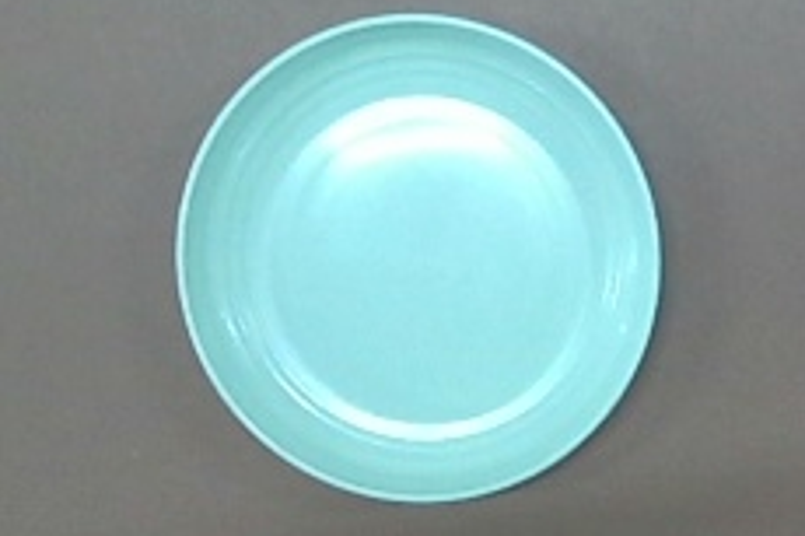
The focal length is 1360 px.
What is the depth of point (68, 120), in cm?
56.6
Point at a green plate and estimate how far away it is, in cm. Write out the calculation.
Position in the image: (418, 250)
Edges: (245, 86), (589, 431)
Size in pixels = √((589 − 245)² + (431 − 86)²) = 487 px
True size ≈ 19.7 cm
Depth = focal length × true size / size in pixels = 1360 × 19.7 / 487 = 55.0 cm
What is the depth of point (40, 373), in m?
0.58
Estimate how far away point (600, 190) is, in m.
0.56
